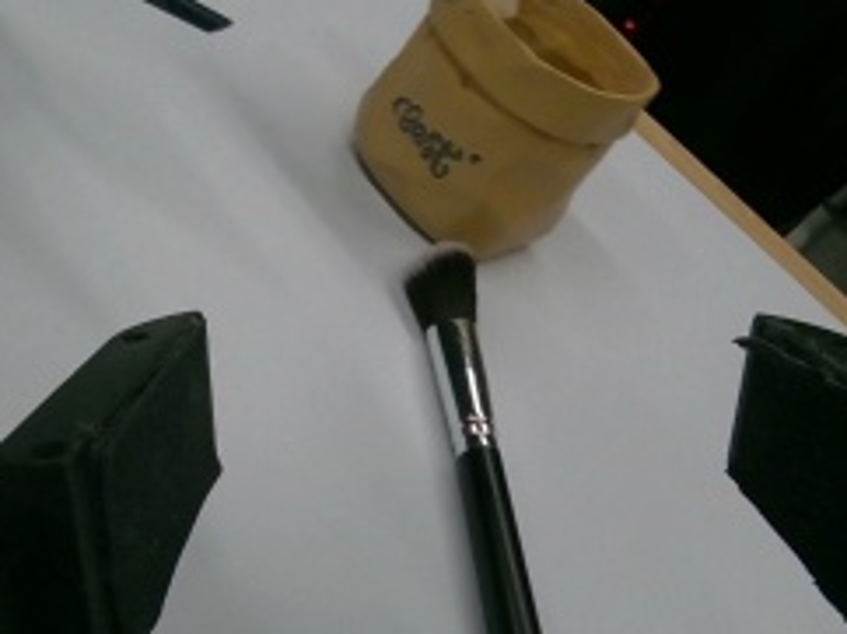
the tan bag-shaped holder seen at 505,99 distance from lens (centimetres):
23
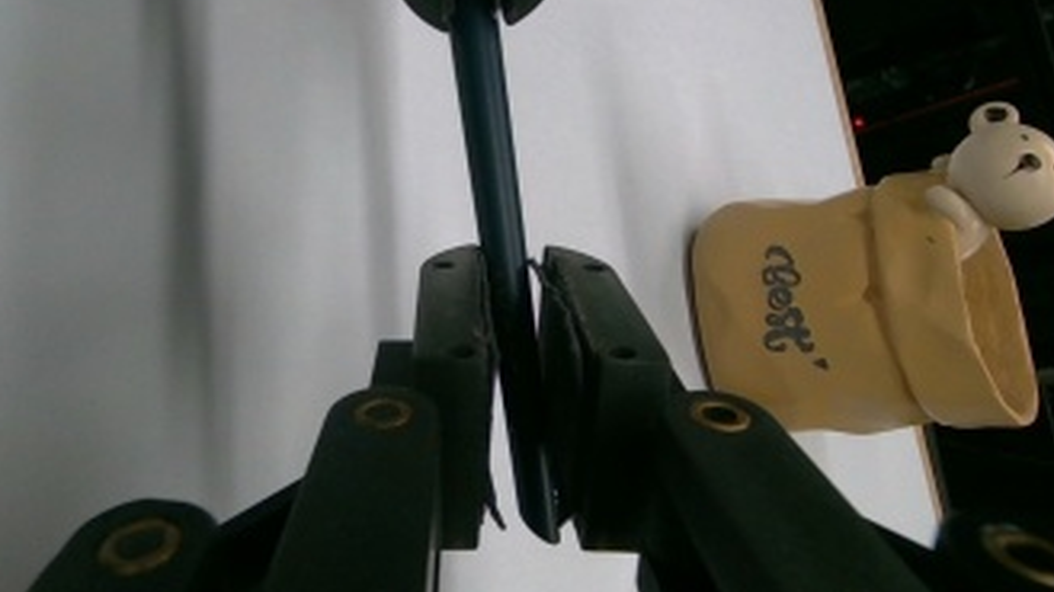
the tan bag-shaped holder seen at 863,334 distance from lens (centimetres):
19
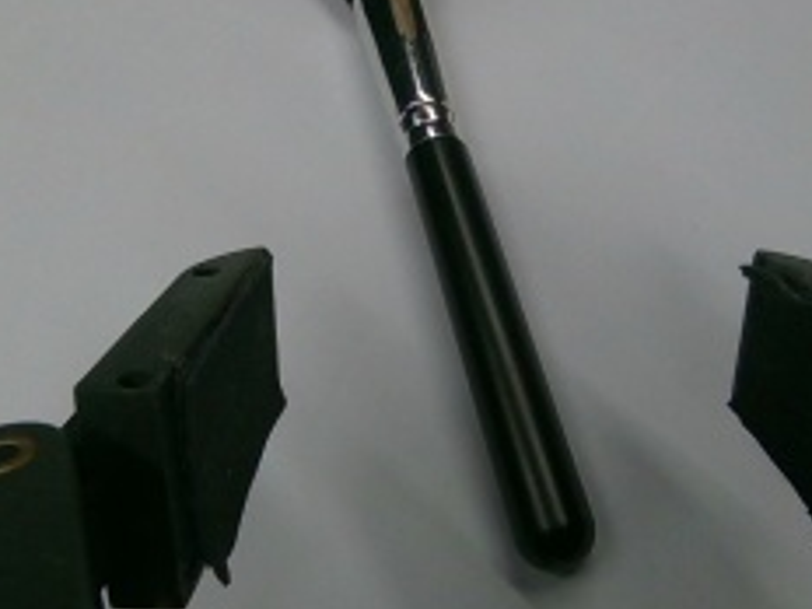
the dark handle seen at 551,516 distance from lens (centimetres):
11
